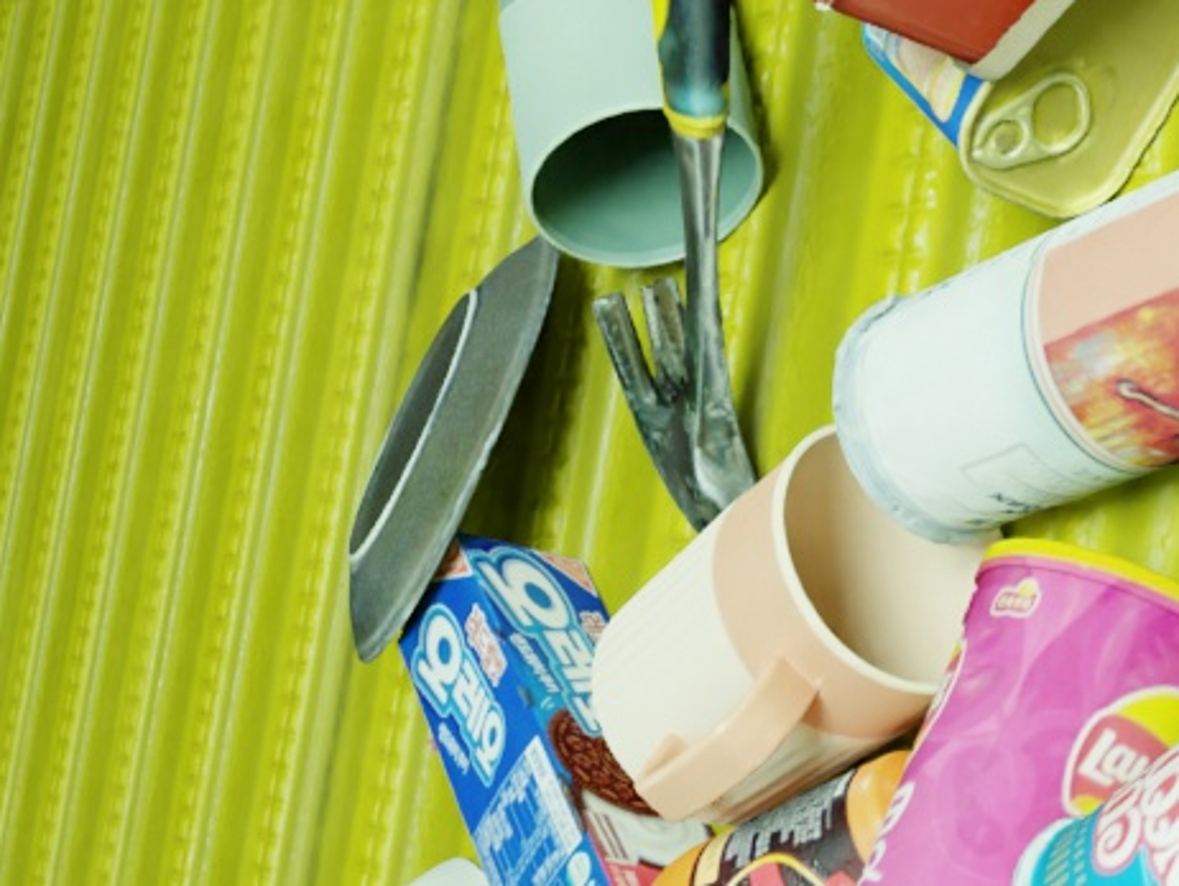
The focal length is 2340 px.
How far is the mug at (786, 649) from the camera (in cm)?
66.6
